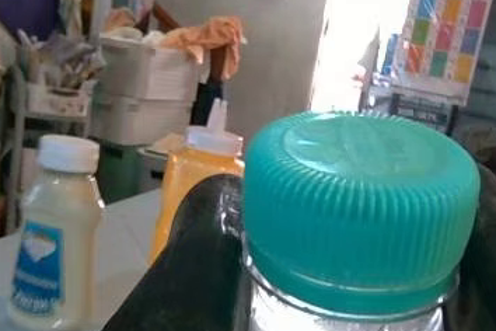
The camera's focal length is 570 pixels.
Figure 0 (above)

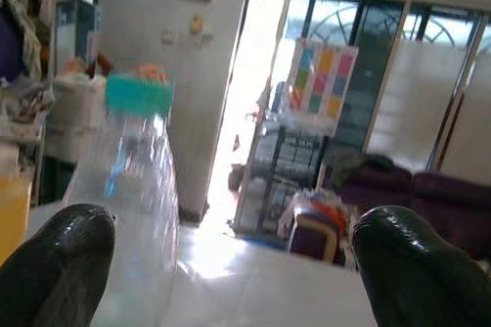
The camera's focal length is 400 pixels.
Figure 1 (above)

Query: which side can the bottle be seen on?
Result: Left
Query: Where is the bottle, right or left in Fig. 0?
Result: Left
